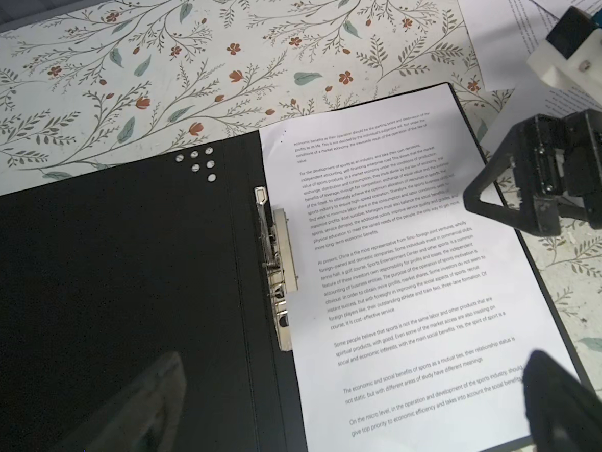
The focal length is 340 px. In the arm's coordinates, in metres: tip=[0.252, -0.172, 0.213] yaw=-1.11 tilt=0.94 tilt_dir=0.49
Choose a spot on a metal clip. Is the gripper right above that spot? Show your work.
Metal clip: pixel (278, 255)
Spot straight below the gripper: (360, 367)
Error right in the picture ~ -0.071 m
Error up in the picture ~ 0.083 m
Picture right, in the arm's axes = (cos(yaw), sin(yaw)) = (cos(-1.11), sin(-1.11)) = (0.445, -0.896)
Picture up, in the arm's axes = (-sin(yaw), cos(yaw)) = (0.896, 0.445)
Move = error right * picture right + error up * picture up = -0.071 * (0.445, -0.896) + 0.083 * (0.896, 0.445) = (0.043, 0.101) m
New position = tip + move = (0.252, -0.172) + (0.043, 0.101) = (0.295, -0.071) m
Length of the move = sqrt(0.043**2 + 0.101**2) = 0.110 m
Lined up (within 0.02 m)? 0.110 >= 0.02, so no
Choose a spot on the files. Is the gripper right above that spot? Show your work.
Files: pixel (391, 240)
Spot straight below the gripper: (360, 367)
Error right in the picture ~ 0.031 m
Error up in the picture ~ 0.095 m
Picture right, in the arm's axes = (cos(yaw), sin(yaw)) = (cos(-1.11), sin(-1.11)) = (0.445, -0.896)
Picture up, in the arm's axes = (-sin(yaw), cos(yaw)) = (0.896, 0.445)
Move = error right * picture right + error up * picture up = 0.031 * (0.445, -0.896) + 0.095 * (0.896, 0.445) = (0.099, 0.014) m
New position = tip + move = (0.252, -0.172) + (0.099, 0.014) = (0.351, -0.158) m
Length of the move = sqrt(0.099**2 + 0.014**2) = 0.100 m
Lined up (within 0.02 m)? 0.100 >= 0.02, so no
